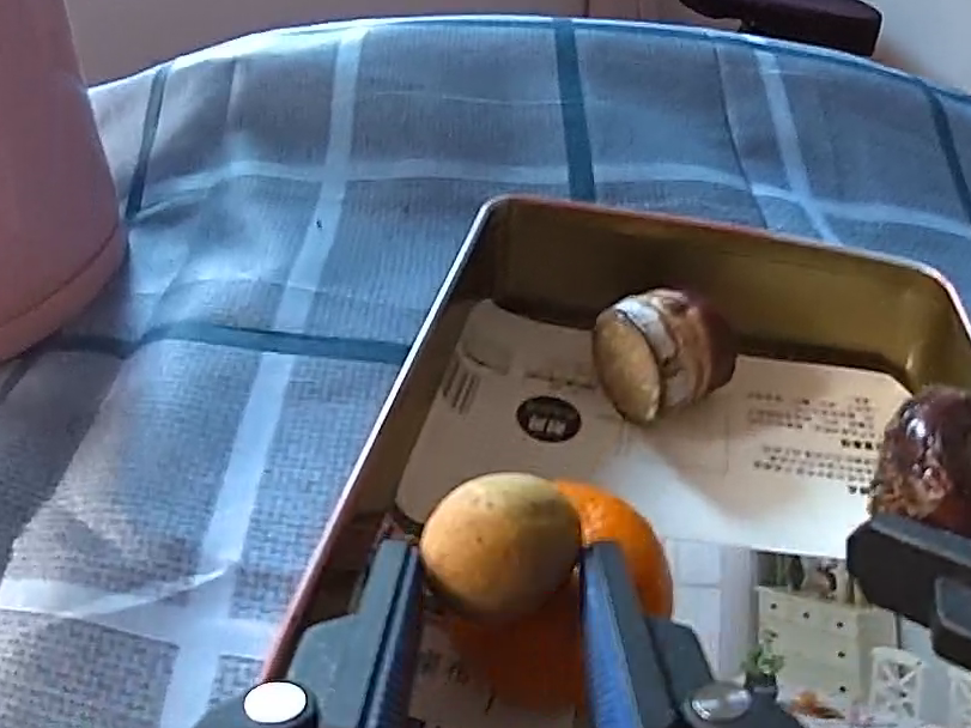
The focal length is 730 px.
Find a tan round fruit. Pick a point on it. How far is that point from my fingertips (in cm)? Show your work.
Where the fingertips would meet: at (497, 569), depth ≈ 13.1 cm
Tan round fruit: at (503, 540), depth ≈ 11.1 cm
Forward = object depth - fingertip depth = 11.1 - 13.1 = -2.0 cm
Right of the fingertips ≈ 0.1 cm
Down from the fingertips ≈ -1.0 cm
Total distance = sqrt(forward^2 + right^2 + down^2) = sqrt((-2.0)^2 + 0.1^2 + (-1.0)^2) = 2.2 cm
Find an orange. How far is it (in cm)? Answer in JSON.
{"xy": [529, 659], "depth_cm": 13.1}
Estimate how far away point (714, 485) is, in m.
0.19
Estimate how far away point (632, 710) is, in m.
0.08
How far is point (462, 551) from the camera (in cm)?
11.1
